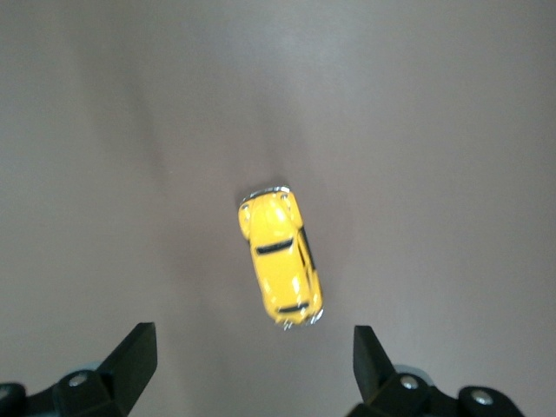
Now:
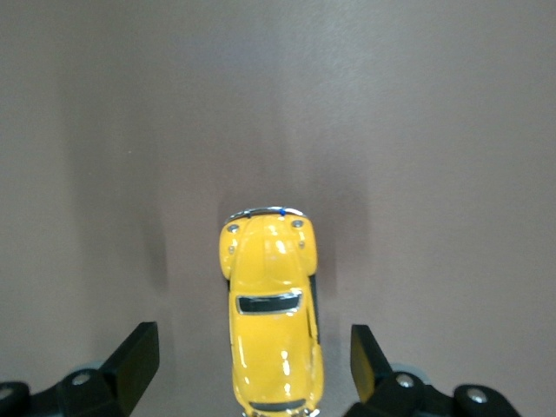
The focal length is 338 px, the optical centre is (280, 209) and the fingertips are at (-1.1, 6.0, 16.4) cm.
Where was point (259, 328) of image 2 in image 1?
[272, 263]
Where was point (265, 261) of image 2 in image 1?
[267, 222]
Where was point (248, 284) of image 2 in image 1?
[260, 238]
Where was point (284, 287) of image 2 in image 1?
[282, 236]
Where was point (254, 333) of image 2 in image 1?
[269, 267]
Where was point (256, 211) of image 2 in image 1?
[258, 193]
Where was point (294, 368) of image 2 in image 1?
[299, 286]
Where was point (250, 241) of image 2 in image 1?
[257, 212]
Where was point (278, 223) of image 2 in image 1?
[272, 198]
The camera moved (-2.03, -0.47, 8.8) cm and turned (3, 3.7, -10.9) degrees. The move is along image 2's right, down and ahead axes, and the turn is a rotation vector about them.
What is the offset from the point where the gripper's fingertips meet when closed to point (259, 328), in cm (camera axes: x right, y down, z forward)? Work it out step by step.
Match in image 1: (272, 263)
Lens distortion: small
Corrected for the turn = (272, 263) rotated by (-3, -3.7, 10.9) degrees = (238, 277)
Disparity in y = 277 - 328 = -51 px
Pixels from centre = 277 - 209 = 68 px
Depth = (focal length * move down - pixels from centre * move ahead) / disparity = (338 * (-0.47) - 68 * 8.8) / (-51) = (-158.86 - 598.4) / (-51) = -757.26 / (-51) = 14.8 cm
Right of the camera = (x - centre x) * depth / focal length = (259 - 280) * 14.8 / 338 = -0.9 cm
Down from the camera = (y - centre y) * depth / focal length = (328 - 209) * 14.8 / 338 = 5.2 cm
From the fingertips = (right, down, depth) - fingertips = (-0.9, 5.2, 14.8) - (-1.1, 6.0, 16.4) = (0.2, -0.8, -1.6) cm
Is that point where the fingertips would close? yes
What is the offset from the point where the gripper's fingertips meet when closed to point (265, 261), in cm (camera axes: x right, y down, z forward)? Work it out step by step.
Match in image 1: (267, 222)
Lens distortion: small
Corrected for the turn = (267, 222) rotated by (-3, -3.7, 10.9) degrees = (241, 235)
Disparity in y = 235 - 261 = -26 px
Pixels from centre = 235 - 209 = 26 px
Depth = (focal length * move down - pixels from centre * move ahead) / disparity = (338 * (-0.47) - 26 * 8.8) / (-26) = (-158.86 - 228.8) / (-26) = -387.66 / (-26) = 14.9 cm
Right of the camera = (x - centre x) * depth / focal length = (265 - 280) * 14.9 / 338 = -0.7 cm
Down from the camera = (y - centre y) * depth / focal length = (261 - 209) * 14.9 / 338 = 2.3 cm
From the fingertips = (right, down, depth) - fingertips = (-0.7, 2.3, 14.9) - (-1.1, 6.0, 16.4) = (0.4, -3.7, -1.5) cm
Is that point where the fingertips would close? no
